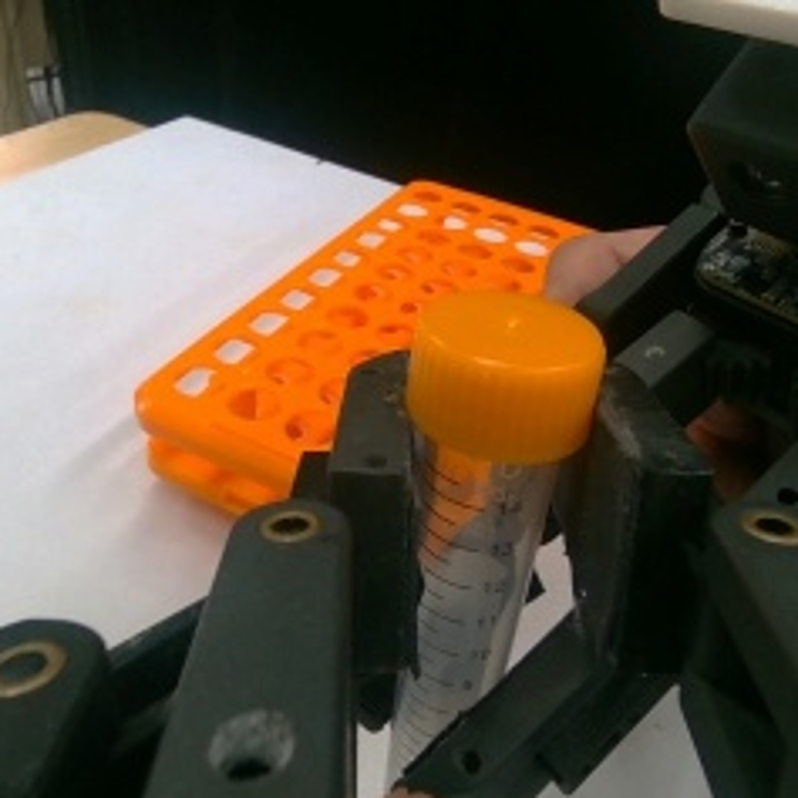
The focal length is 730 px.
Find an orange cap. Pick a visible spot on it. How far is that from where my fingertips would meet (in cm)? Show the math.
Where the fingertips would meet: pixel (475, 417), depth ≈ 11.2 cm
Orange cap: pixel (506, 372), depth ≈ 8.3 cm
Ahead = object depth − fingertip depth = 8.3 − 11.2 = -2.9 cm
Right of the fingertips ≈ 0.1 cm
Down from the fingertips ≈ -0.6 cm
Distance = √(ahead² + right² + down²) = √((-2.9)² + 0.1² + (-0.6)²) = 3.0 cm
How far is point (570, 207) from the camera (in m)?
1.057
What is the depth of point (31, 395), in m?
0.309
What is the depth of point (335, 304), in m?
0.303
